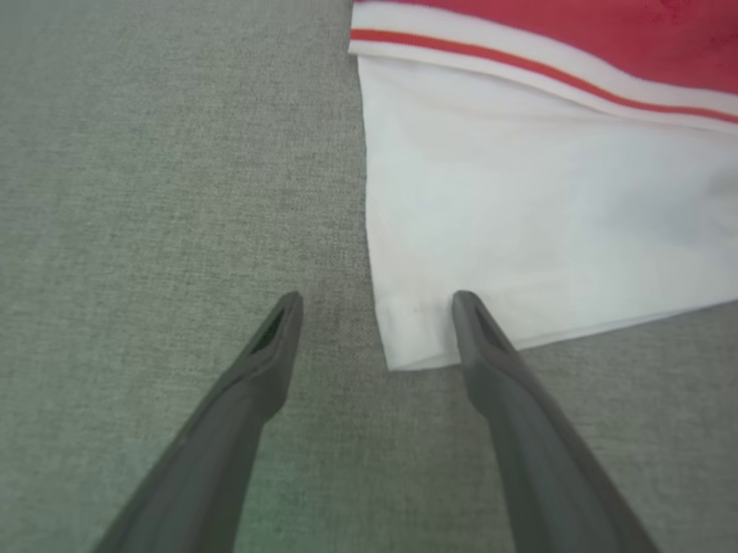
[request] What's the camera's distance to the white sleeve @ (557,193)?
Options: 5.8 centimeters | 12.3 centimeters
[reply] 12.3 centimeters
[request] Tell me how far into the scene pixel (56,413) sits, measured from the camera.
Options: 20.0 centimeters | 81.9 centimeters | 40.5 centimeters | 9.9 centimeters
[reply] 9.9 centimeters
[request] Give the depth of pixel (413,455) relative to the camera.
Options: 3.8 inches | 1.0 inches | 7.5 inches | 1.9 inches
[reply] 3.8 inches
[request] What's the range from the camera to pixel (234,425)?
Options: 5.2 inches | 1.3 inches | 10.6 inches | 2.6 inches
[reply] 2.6 inches
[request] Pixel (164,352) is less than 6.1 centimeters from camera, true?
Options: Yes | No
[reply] No
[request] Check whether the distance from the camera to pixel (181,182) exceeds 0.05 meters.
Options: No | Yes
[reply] Yes
